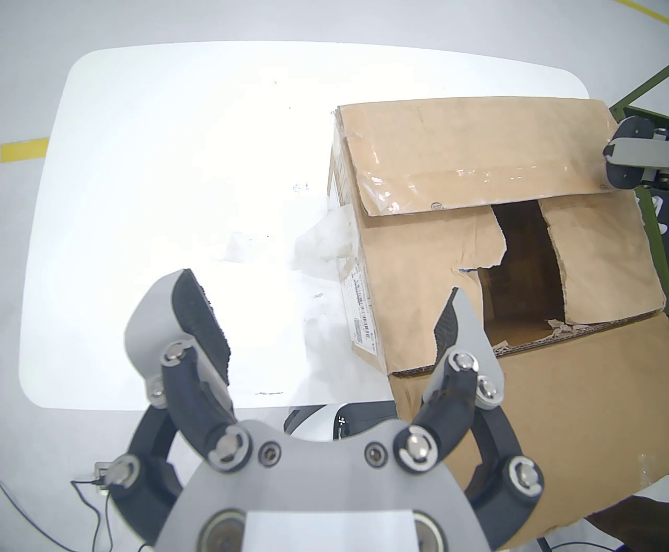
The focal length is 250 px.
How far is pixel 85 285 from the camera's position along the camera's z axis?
1.107 ft

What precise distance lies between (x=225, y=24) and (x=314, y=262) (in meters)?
0.582

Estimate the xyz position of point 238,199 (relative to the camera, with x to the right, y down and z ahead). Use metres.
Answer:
(-0.130, -0.118, 0.369)

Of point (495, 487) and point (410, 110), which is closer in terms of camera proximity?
point (495, 487)

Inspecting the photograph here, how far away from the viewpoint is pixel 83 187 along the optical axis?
35.5 cm

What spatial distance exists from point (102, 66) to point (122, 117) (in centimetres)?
12.7

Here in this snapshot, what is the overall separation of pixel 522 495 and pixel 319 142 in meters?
0.433

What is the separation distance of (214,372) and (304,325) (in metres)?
0.262

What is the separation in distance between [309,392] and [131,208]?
1.216 feet

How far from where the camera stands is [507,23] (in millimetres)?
555

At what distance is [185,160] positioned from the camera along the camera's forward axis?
1.220ft

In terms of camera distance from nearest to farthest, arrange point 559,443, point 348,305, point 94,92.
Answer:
point 559,443, point 348,305, point 94,92

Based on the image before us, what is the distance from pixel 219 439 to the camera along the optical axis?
0.063 metres

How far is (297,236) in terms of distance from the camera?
367mm

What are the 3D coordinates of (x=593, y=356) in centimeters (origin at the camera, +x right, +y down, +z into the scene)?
(23.1, 6.7, 19.7)

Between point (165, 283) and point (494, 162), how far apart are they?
279 millimetres

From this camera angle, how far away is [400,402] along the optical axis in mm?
196

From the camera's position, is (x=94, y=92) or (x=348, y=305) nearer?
(x=348, y=305)

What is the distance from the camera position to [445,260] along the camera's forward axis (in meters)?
0.207

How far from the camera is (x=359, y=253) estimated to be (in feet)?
0.717

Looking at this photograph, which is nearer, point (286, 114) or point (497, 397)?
point (497, 397)

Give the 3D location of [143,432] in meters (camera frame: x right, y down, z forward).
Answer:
(-0.058, 0.049, 0.076)

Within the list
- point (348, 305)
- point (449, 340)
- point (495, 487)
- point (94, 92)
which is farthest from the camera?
point (94, 92)
